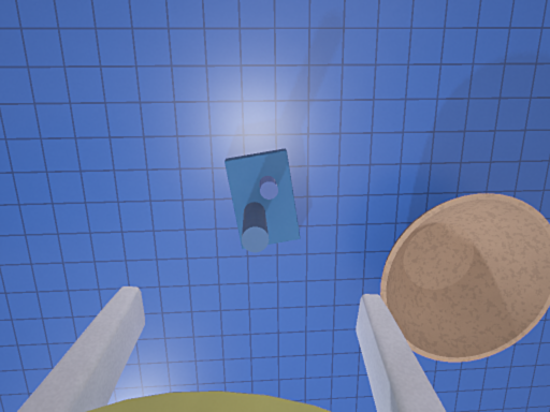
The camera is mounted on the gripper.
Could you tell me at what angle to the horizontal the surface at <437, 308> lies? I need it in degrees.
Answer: 52 deg
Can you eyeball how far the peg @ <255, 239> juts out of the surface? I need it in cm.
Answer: 5.5 centimeters
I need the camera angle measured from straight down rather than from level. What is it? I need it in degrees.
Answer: 16 deg
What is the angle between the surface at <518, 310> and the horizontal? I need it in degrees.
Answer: 60 deg
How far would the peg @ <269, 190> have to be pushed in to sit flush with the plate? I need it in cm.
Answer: 2.1 centimeters
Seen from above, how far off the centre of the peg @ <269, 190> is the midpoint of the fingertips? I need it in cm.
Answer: 1.6 centimeters
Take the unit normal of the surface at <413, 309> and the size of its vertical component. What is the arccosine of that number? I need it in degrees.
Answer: 53 deg
